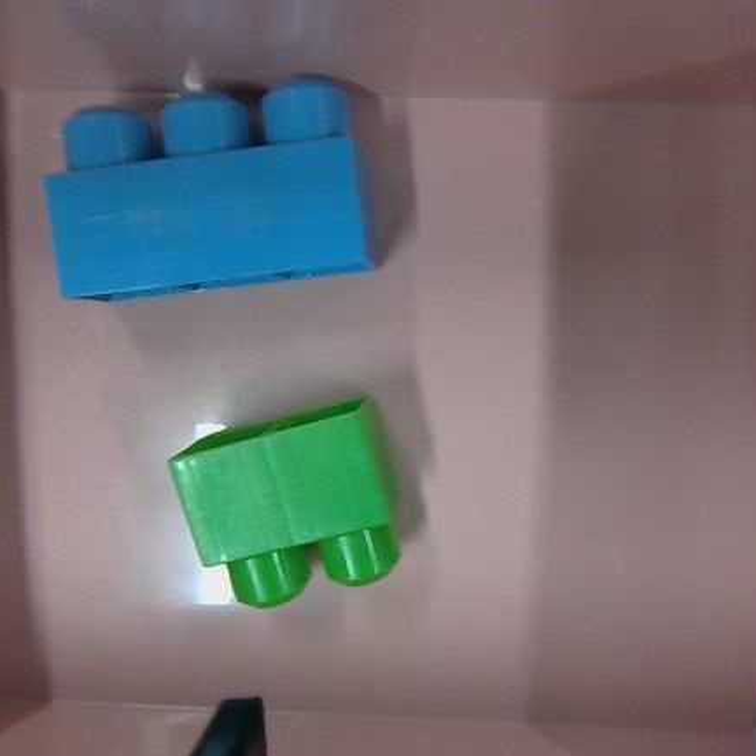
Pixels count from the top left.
Before approaching the block located at (228, 210), how far must I move horizontally and vertically to be lined up? 78 mm to the left and 111 mm up to line up with the block located at (228, 210).
Distance from the jaw tips to the block located at (228, 210) along the approach axis? 98 mm or so.
